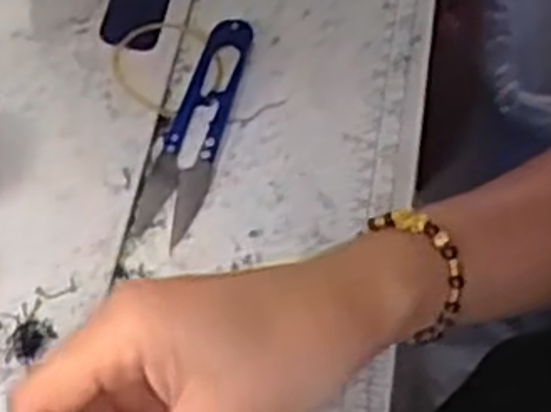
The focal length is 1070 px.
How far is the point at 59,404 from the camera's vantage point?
1.040ft

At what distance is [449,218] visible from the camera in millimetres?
383

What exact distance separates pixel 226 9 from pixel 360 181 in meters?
0.115

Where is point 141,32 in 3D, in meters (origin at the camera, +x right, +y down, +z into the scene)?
(-0.063, -0.082, 0.498)

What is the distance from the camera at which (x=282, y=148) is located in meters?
0.471

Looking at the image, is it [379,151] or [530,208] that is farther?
[379,151]

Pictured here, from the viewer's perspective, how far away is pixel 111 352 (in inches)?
12.46

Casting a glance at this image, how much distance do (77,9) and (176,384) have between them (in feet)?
0.783

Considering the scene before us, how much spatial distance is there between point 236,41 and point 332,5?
0.052 metres

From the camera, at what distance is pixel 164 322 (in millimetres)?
317

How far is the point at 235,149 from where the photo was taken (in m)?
0.471

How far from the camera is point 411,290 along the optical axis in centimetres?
35.7

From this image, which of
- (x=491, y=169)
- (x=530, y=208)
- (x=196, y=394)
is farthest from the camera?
(x=491, y=169)

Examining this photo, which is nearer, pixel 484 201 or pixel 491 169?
pixel 484 201

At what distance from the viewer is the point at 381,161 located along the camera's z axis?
46.8cm

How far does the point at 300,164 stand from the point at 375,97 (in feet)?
0.166

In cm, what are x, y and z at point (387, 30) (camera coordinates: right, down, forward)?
(5.3, -8.3, 50.7)

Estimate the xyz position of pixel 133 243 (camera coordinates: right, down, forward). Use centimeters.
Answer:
(-6.0, 1.6, 44.7)

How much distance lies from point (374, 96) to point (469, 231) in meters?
0.125

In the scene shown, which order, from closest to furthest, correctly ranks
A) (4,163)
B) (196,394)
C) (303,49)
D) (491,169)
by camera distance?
1. (196,394)
2. (4,163)
3. (303,49)
4. (491,169)

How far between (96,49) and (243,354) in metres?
0.220

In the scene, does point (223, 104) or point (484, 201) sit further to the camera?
point (223, 104)

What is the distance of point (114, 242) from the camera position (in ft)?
1.458
